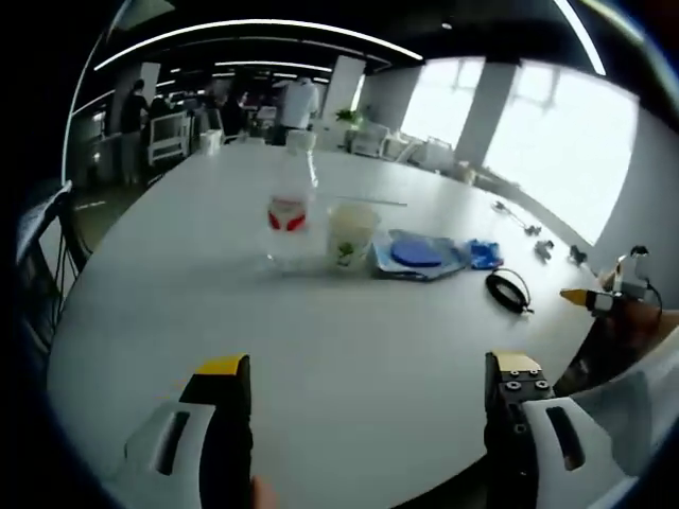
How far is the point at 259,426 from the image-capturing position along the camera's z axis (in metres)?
0.13

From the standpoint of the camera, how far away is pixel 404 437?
0.513 ft

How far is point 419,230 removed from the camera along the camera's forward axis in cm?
50.7

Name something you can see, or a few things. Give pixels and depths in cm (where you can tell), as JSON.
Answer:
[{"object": "clear bag", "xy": [419, 256]}, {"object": "blue packet", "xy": [484, 252], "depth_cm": 47.9}, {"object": "upright bottle", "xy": [290, 202], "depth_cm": 23.0}, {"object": "paper cup", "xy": [351, 234], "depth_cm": 27.9}, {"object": "white table", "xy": [212, 317], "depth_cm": 20.2}, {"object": "coiled black cable", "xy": [511, 291]}]

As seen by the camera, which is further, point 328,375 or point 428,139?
point 428,139

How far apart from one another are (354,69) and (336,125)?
9.623ft

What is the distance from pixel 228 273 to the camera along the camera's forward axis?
0.26 m

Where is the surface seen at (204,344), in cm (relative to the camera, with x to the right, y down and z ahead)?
(-15.7, 8.2, 17.4)

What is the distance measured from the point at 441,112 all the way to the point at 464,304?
389.4cm

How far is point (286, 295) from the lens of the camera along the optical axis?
0.851ft

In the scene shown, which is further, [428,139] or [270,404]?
[428,139]

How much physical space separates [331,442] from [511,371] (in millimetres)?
153

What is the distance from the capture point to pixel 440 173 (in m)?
2.26

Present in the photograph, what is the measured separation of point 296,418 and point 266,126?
11.619 ft

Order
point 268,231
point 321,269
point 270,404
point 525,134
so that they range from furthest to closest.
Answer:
point 525,134
point 268,231
point 321,269
point 270,404

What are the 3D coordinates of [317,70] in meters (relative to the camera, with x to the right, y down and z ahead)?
(-1.095, -4.800, 4.042)

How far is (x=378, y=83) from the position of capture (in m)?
4.61

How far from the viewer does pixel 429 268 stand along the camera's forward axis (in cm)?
38.0
